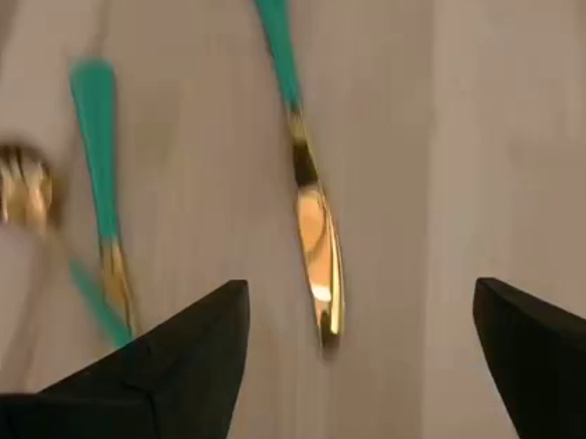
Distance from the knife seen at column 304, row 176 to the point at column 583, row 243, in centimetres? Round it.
16
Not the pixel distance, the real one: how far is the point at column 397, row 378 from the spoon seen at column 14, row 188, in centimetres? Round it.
21
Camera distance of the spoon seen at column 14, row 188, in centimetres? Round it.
23
